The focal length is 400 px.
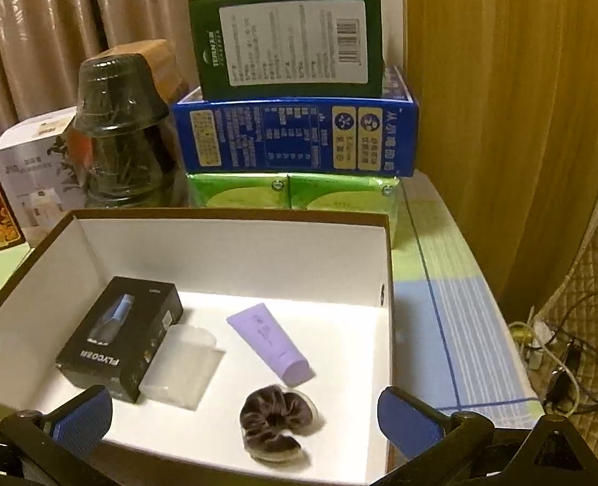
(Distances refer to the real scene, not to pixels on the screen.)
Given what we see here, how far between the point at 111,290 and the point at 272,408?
8.77 inches

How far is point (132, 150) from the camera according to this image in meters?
0.473

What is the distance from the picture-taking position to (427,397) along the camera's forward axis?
0.342 metres

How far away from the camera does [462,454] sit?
7.1 cm

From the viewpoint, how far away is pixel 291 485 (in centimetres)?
17.7

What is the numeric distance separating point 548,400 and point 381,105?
2.071 ft

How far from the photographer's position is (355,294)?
42.2 centimetres

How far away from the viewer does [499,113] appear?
2.095 ft

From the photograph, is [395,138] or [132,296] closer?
[132,296]

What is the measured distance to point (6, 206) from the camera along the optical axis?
51.5 centimetres

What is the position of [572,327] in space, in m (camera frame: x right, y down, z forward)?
(0.592, 0.156, 0.714)

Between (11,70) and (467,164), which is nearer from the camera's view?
(467,164)

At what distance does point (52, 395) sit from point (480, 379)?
1.419 feet

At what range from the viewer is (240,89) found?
433mm

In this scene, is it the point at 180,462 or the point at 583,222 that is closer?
the point at 180,462

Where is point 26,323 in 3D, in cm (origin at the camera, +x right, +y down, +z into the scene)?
(-26.9, 7.4, 33.2)

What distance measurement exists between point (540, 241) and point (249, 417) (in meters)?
0.798

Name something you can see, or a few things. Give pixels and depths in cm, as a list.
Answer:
- black product box (122, 337): 34.7 cm
- dark scrunchie (276, 422): 29.9 cm
- purple tube (271, 343): 36.4 cm
